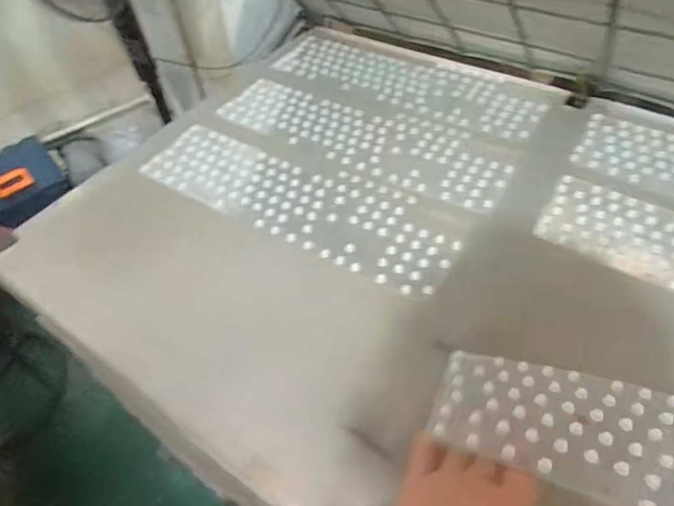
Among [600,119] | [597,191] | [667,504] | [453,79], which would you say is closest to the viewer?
[667,504]

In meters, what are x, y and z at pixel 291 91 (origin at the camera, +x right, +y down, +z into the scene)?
(-0.068, -0.238, 0.701)

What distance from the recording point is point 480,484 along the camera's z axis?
29.6cm

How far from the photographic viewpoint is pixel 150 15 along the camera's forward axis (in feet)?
4.686

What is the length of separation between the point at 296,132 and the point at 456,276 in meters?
0.304

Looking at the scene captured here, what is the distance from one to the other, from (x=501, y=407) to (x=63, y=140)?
1.714m

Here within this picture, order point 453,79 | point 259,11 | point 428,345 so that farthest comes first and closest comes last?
point 259,11, point 453,79, point 428,345

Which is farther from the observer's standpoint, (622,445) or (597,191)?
(597,191)

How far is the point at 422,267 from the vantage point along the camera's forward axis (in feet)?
1.576

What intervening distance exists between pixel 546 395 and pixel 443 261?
166mm

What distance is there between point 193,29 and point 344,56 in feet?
2.925

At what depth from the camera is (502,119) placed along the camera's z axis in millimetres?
627

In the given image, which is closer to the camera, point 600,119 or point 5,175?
point 600,119

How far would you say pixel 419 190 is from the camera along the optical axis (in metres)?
0.555

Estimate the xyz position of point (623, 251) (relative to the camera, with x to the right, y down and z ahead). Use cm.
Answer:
(28.7, -0.2, 47.7)

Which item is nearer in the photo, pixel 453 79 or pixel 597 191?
pixel 597 191

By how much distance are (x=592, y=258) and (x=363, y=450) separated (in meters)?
0.294

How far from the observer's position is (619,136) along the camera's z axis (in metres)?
0.584

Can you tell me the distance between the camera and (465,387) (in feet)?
1.190

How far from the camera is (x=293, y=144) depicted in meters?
0.620

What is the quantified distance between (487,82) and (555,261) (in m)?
0.327

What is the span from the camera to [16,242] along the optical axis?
54.2 centimetres

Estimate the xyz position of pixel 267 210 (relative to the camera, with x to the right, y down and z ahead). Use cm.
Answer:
(-8.0, -4.9, 55.1)
